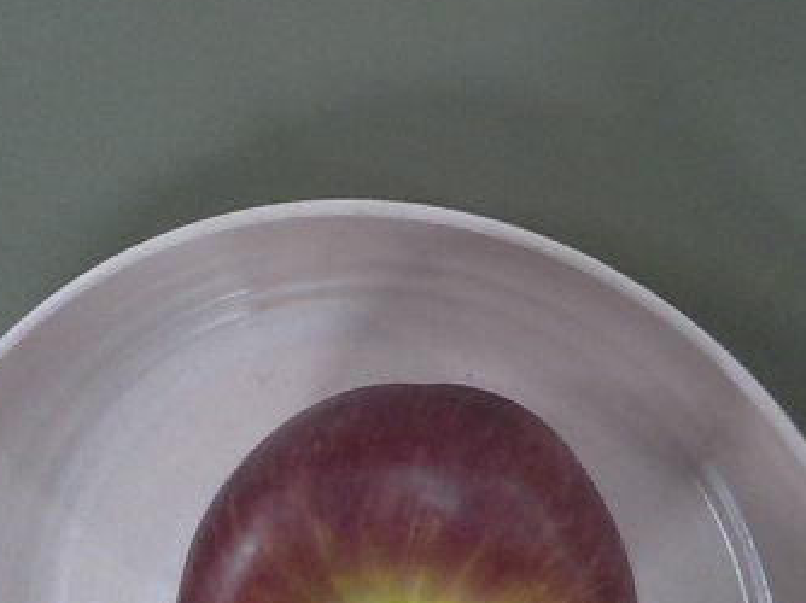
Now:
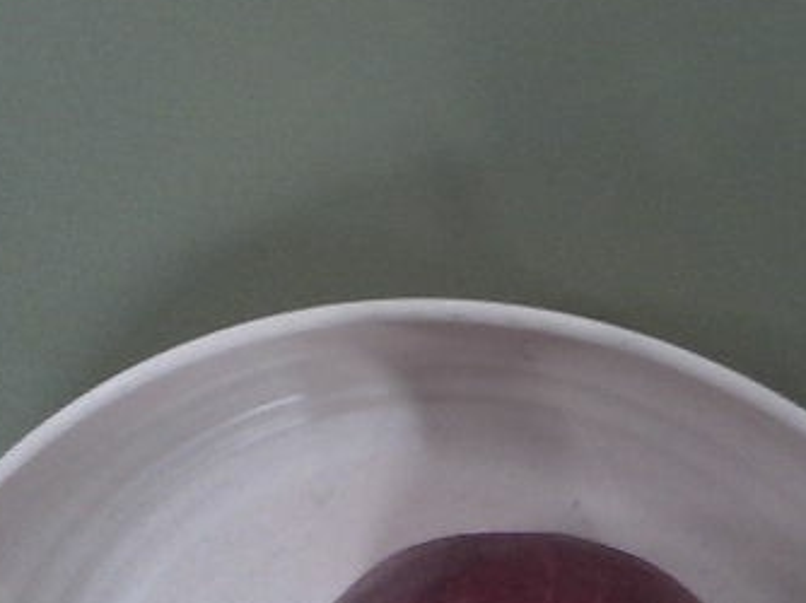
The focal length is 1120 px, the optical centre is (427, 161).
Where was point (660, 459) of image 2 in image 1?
[531, 333]
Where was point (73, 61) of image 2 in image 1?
[59, 28]
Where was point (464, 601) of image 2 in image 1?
[358, 412]
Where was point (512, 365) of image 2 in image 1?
[411, 258]
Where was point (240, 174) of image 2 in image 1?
[195, 118]
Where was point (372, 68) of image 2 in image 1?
[301, 29]
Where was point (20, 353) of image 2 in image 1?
[17, 269]
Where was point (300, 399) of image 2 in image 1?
[244, 293]
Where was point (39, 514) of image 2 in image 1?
[34, 388]
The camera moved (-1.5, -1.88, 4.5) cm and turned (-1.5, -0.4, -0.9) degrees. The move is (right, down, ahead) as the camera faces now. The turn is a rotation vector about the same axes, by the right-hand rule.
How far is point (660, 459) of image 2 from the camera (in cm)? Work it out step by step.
Same point in image 1: (531, 333)
Lens distortion: small
Without the rotation = (531, 333) rotated by (1.5, 0.4, 0.9) degrees = (536, 305)
Parallax in y = 305 − 459 = -154 px
Pixels from centre = 305 − 161 = 144 px
Depth = (focal length × move down − pixels from centre × move ahead) / parallax = (1120 × (-1.88) − 144 × 4.5) / (-154) = (-2105.6 − 648) / (-154) = -2753.6 / (-154) = 17.9 cm
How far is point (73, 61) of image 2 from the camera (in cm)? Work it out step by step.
Same point in image 1: (59, 28)
Lens distortion: small
Without the rotation = (59, 28) rotated by (1.5, 0.4, 0.9) degrees = (69, -7)
Parallax in y = -7 − 61 = -68 px
Pixels from centre = -7 − 161 = -168 px
Depth = (focal length × move down − pixels from centre × move ahead) / parallax = (1120 × (-1.88) − (-168) × 4.5) / (-68) = (-2105.6 − (-756)) / (-68) = -1349.6 / (-68) = 19.8 cm
